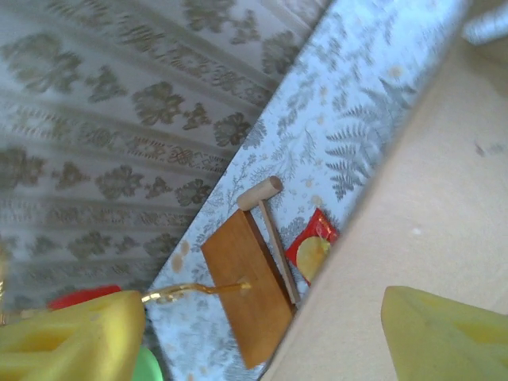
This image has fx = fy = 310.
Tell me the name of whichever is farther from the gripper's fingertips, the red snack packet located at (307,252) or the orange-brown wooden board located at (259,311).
the orange-brown wooden board
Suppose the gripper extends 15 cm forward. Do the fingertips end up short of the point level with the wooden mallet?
yes
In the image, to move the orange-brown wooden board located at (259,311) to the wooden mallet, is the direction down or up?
up
